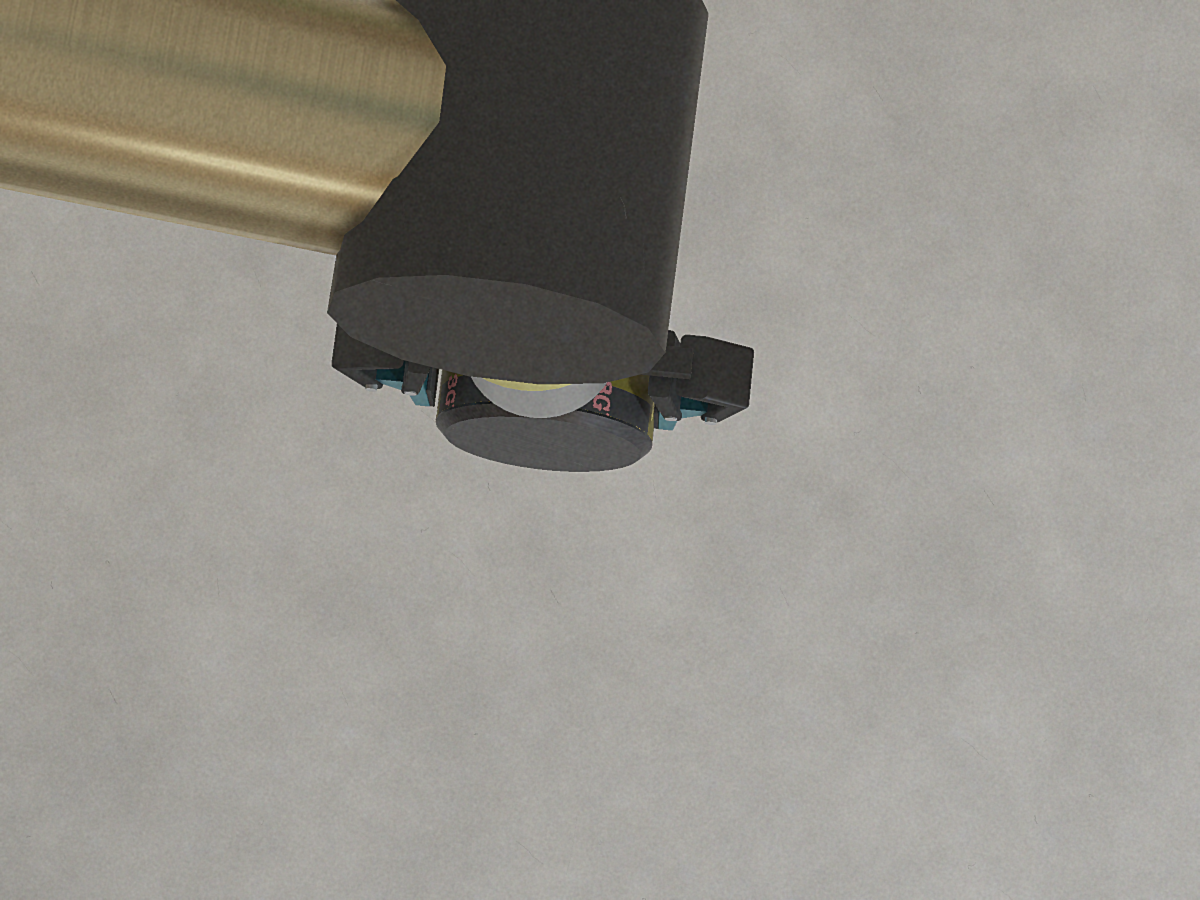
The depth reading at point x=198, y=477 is 138.1 cm.
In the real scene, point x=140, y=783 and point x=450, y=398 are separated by 36.8 cm, point to point.
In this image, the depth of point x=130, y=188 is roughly 79.5 cm.
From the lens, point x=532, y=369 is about 85.5 cm away.
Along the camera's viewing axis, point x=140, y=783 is 134.2 cm out.
